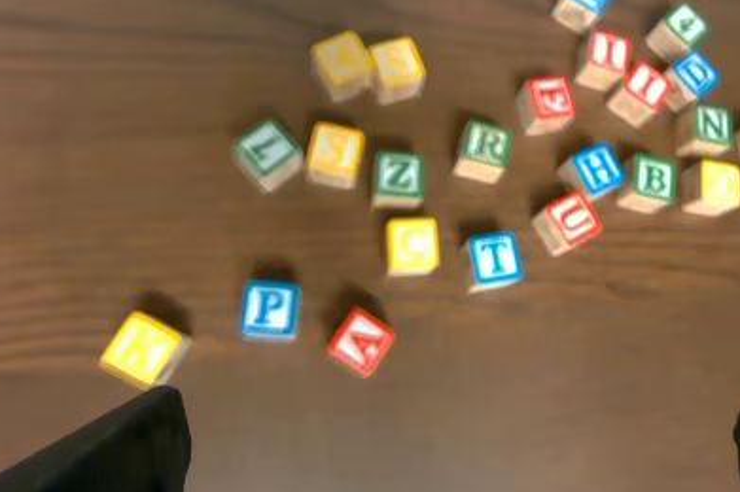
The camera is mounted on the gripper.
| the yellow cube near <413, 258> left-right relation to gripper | Left |
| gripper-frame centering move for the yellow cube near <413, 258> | 28 mm left / 124 mm down |
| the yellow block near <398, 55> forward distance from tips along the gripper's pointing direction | 346 mm |
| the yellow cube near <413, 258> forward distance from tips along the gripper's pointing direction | 256 mm |
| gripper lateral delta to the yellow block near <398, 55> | 41 mm left |
